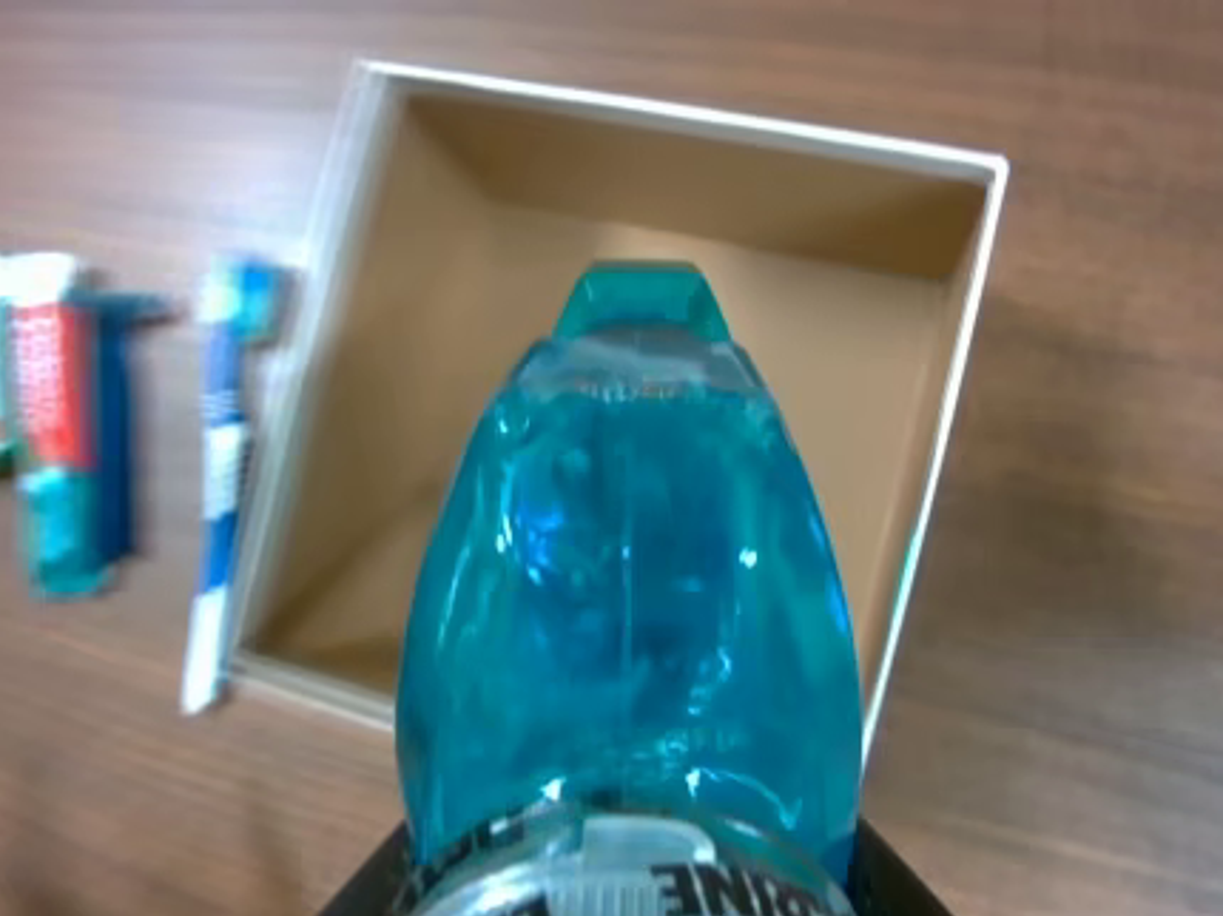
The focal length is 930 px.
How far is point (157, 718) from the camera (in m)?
0.383
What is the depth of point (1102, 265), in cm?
32.8
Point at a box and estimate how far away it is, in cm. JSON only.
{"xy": [504, 180], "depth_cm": 33.7}
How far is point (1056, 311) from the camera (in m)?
0.330
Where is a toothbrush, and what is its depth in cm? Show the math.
Position in the image: (240, 300)
Edges: (195, 713), (245, 261)
Size in pixels = √((245 - 195)² + (713 - 261)²) = 455 px
Actual size ≈ 18.8 cm
Depth = focal length × actual size / size in pixels = 930 × 18.8 / 455 = 38.4 cm
